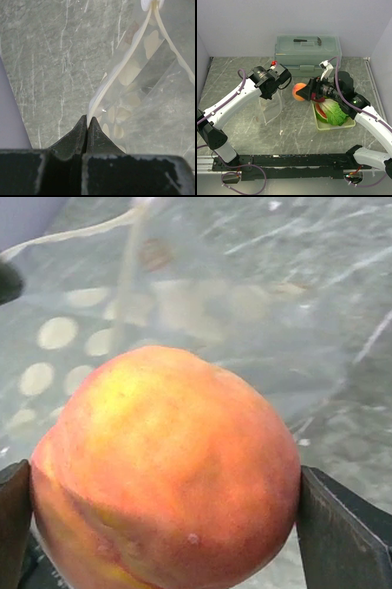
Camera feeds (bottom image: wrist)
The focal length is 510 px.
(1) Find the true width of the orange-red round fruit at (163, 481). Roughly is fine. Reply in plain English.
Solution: Just about 7 cm.
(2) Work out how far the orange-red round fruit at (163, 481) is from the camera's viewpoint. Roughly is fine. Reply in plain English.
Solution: It's roughly 12 cm from the lens.
